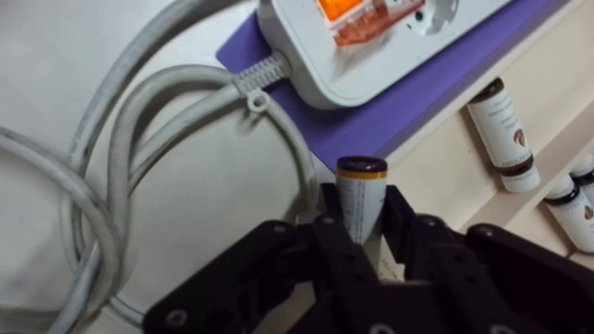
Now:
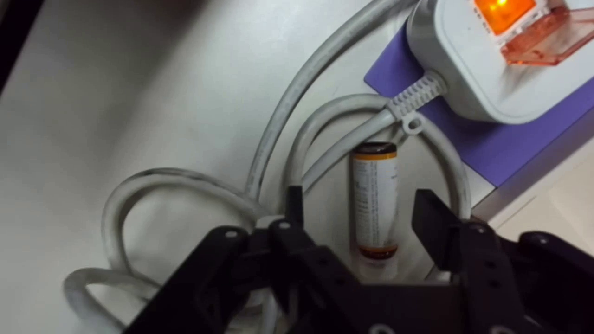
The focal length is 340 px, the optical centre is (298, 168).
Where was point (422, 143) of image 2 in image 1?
[271, 125]
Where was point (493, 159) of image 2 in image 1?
[338, 151]
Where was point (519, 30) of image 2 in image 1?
[349, 20]
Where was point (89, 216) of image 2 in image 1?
out of view
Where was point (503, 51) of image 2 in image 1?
[335, 36]
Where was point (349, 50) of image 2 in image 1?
[201, 23]
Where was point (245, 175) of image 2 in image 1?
[69, 144]
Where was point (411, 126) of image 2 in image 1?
[256, 103]
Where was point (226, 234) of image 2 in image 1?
on the gripper
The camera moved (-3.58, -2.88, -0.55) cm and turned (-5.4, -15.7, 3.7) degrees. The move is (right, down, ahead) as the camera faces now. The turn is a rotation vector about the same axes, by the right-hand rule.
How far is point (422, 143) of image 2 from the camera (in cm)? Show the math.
Same point in image 1: (271, 125)
Lens distortion: small
With the camera's turn undone = (271, 125) rotated by (5.4, 15.7, -3.7) degrees = (361, 90)
Shift in x = 361 - 422 = -61 px
Pixels from centre = 361 - 298 = 63 px
Depth = (focal length · move right - pixels from centre · move ahead) / shift = (340 · (-3.58) - 63 · (-0.55)) / (-61) = (-1217.2 - (-34.65)) / (-61) = -1182.55 / (-61) = 19.4 cm
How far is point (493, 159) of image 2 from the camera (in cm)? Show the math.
Same point in image 1: (338, 151)
Lens distortion: small
With the camera's turn undone = (338, 151) rotated by (5.4, 15.7, -3.7) degrees = (437, 110)
Shift in x = 437 - 493 = -56 px
Pixels from centre = 437 - 298 = 139 px
Depth = (focal length · move right - pixels from centre · move ahead) / shift = (340 · (-3.58) - 139 · (-0.55)) / (-56) = (-1217.2 - (-76.45)) / (-56) = -1140.75 / (-56) = 20.4 cm
